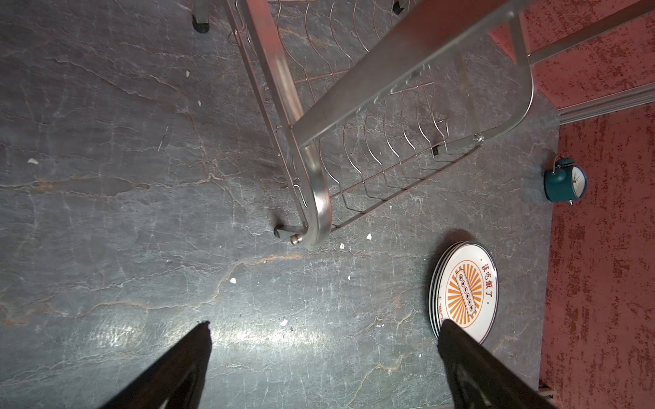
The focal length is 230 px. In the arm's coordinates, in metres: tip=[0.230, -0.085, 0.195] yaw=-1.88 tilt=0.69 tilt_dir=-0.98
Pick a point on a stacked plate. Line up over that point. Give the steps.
Stacked plate: pixel (471, 283)
Where the gripper would land: (246, 260)
Offset right in the image ≈ 0.392 m
Offset up in the image ≈ -0.068 m
Image right, in the arm's axes = (cos(yaw), sin(yaw)) = (cos(-1.88), sin(-1.88)) = (-0.304, -0.953)
Image up, in the arm's axes = (-sin(yaw), cos(yaw)) = (0.953, -0.304)
Move = offset right × image right + offset up × image up = 0.392 × (-0.304, -0.953) + (-0.068) × (0.953, -0.304) = (-0.184, -0.353) m
Goal = tip + move = (0.230, -0.085) + (-0.184, -0.353) = (0.046, -0.438) m
Distance to move = √((-0.184)² + (-0.353)²) = 0.398 m
Lined up to begin with (within 0.02 m)? 0.398 ≥ 0.02, so no
